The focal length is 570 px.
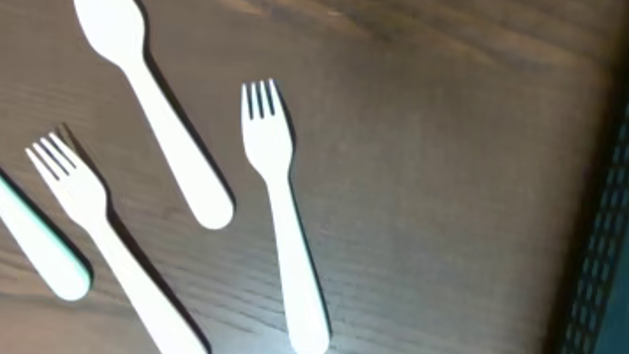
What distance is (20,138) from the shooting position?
1.141ft

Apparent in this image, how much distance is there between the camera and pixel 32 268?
0.35m

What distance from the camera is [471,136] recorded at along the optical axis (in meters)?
0.32

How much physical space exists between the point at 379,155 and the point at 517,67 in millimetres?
93

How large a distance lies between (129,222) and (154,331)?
0.07 m

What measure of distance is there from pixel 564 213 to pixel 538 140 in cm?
4.5

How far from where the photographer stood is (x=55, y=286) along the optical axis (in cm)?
34.1

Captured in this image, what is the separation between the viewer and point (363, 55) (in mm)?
329

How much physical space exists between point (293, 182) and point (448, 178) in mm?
89

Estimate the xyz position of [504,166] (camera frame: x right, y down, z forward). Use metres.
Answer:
(0.109, -0.006, 0.320)

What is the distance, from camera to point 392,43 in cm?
32.8

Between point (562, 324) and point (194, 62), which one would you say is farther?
point (194, 62)

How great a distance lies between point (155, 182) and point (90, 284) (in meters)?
0.07

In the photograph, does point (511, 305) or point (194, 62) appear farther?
point (194, 62)

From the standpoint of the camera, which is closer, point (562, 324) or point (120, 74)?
point (562, 324)

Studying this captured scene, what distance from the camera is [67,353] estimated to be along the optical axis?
13.47 inches

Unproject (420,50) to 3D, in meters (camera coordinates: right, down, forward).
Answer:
(0.061, -0.072, 0.326)

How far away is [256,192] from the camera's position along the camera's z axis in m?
0.33

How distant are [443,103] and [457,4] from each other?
57 millimetres

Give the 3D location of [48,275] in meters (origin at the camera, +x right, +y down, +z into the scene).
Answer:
(-0.154, 0.058, 0.342)

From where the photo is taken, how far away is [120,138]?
342 mm
